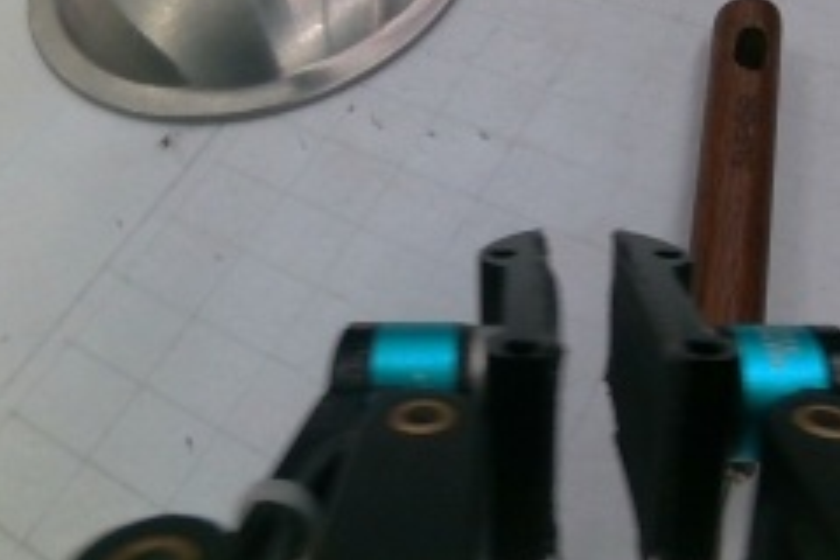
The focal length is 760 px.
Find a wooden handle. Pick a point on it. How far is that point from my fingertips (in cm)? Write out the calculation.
Where the fingertips would meet: at (569, 313), depth: about 11.4 cm
Wooden handle: at (740, 159), depth: about 18.0 cm
Ahead = object depth - fingertip depth = 18.0 - 11.4 = 6.6 cm
Right of the fingertips: about 4.6 cm
Down from the fingertips: about -3.2 cm
Total distance = sqrt(ahead^2 + right^2 + down^2) = sqrt(6.6^2 + 4.6^2 + (-3.2)^2) = 8.7 cm
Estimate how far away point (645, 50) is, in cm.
21.4
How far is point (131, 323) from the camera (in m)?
0.184
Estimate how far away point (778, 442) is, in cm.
6.4
